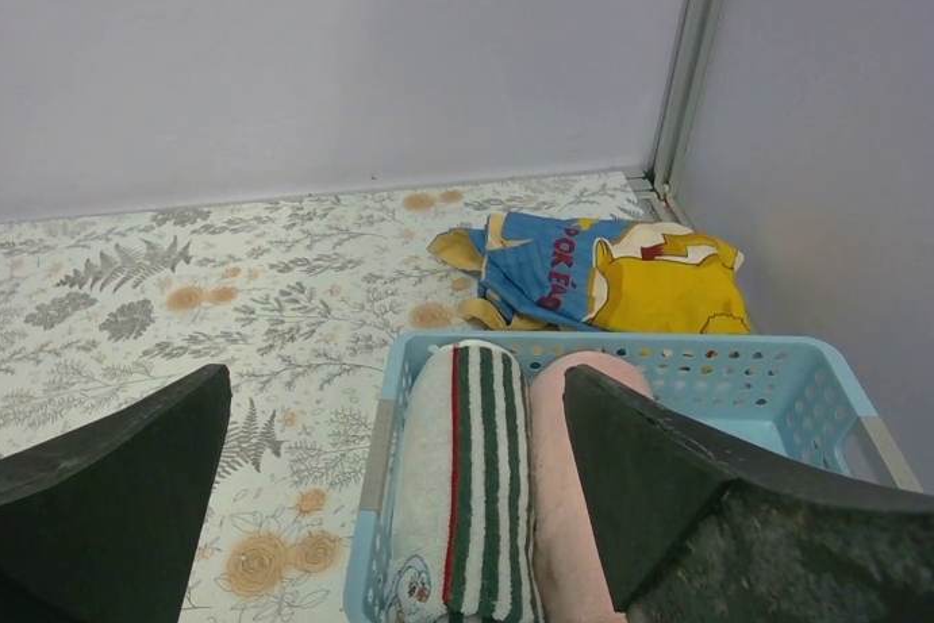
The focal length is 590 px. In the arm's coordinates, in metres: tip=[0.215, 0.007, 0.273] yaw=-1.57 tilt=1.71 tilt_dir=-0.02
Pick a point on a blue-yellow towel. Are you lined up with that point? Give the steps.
Blue-yellow towel: pixel (611, 269)
Spot straight below the gripper: below the picture
Error right in the picture ≈ 0.167 m
Error up in the picture ≈ 0.319 m
Picture right, in the arm's axes = (cos(yaw), sin(yaw)) = (cos(-1.57), sin(-1.57)) = (0.001, -1.000)
Picture up, in the arm's axes = (-sin(yaw), cos(yaw)) = (1.000, 0.001)
Move = error right · picture right + error up · picture up = 0.167 · (0.001, -1.000) + 0.319 · (1.000, 0.001) = (0.319, -0.167) m
New position = tip + move = (0.215, 0.007) + (0.319, -0.167) = (0.534, -0.160) m
Length of the move = √(0.319² + (-0.167)²) = 0.360 m
Lined up (within 0.02 m)? 0.360 ≥ 0.02, so no
